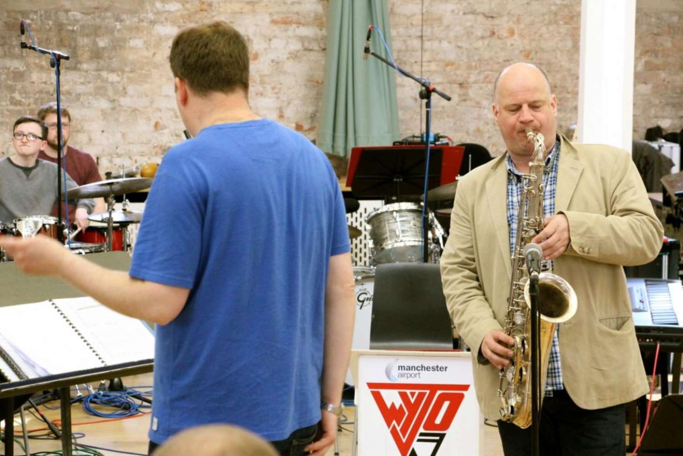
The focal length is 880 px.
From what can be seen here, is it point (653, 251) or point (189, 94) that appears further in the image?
point (653, 251)

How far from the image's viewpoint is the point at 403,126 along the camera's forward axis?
866cm

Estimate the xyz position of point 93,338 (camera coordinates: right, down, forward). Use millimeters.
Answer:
(-724, 322, 2576)

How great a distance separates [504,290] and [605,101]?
2256mm

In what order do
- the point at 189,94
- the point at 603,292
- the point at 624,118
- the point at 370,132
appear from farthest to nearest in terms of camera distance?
the point at 370,132
the point at 624,118
the point at 603,292
the point at 189,94

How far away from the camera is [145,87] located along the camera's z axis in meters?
8.30

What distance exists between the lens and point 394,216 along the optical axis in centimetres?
610

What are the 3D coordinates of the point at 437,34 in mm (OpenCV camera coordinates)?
(931, -1863, 8523)

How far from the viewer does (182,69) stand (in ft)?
5.92

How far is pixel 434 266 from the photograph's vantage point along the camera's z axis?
185 inches

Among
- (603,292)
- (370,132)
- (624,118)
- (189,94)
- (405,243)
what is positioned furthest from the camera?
(370,132)

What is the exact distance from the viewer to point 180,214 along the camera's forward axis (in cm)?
171

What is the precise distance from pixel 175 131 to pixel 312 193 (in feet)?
22.3

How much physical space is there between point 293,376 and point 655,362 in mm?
2382

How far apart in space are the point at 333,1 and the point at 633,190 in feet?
20.1

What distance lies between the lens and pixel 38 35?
26.8 ft

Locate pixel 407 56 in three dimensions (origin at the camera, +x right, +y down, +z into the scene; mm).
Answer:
(640, -1657, 8523)

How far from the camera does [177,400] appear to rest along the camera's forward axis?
177cm

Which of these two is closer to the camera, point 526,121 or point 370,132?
point 526,121

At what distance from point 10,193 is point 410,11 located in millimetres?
4186

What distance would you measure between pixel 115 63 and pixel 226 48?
6842 mm

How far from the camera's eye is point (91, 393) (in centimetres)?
550

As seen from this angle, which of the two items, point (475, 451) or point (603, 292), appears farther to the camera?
point (475, 451)
